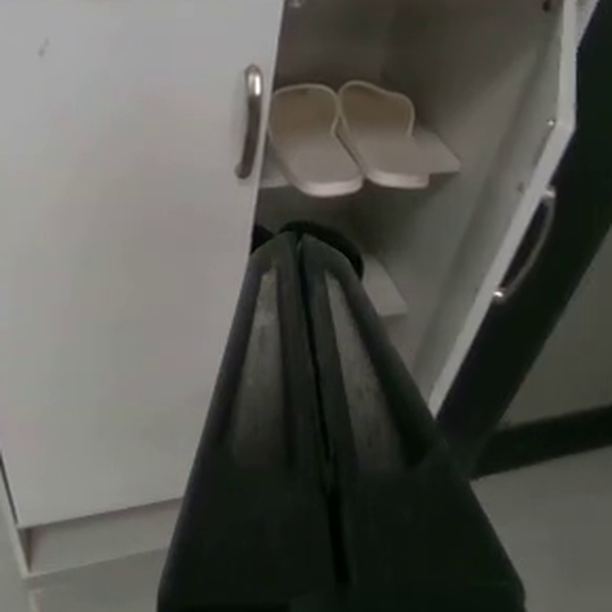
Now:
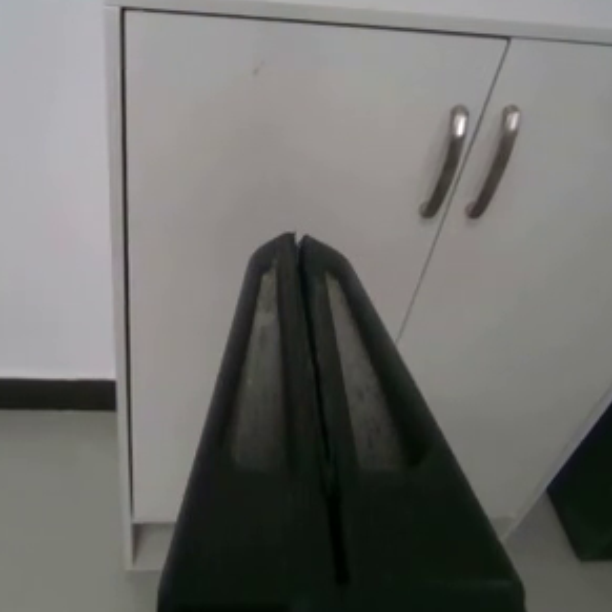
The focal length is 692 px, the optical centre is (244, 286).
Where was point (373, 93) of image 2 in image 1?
[165, 61]
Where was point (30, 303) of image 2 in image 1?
out of view
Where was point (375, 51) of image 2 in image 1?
[157, 20]
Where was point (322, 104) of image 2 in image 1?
[116, 77]
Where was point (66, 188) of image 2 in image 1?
out of view
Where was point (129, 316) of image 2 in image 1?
out of view
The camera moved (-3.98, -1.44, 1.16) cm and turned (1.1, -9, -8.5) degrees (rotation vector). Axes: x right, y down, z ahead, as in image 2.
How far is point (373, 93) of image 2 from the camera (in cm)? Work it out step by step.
Same point in image 1: (165, 61)
Lens distortion: small
Corrected for the turn = (165, 61) rotated by (-1.1, 9, 8.5) degrees = (307, 75)
Parallax in x = 307 − 373 = -66 px
Pixels from centre = 307 − 244 = 63 px
Depth = (focal length × move right − pixels from centre × move ahead) / parallax = (692 × (-3.98) − 63 × 1.16) / (-66) = (-2754.16 − 73.08) / (-66) = -2827.24 / (-66) = 42.8 cm
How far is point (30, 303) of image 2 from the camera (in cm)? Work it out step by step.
Same point in image 1: out of view, so can't triangulate
Depth ≈ 87.3 cm
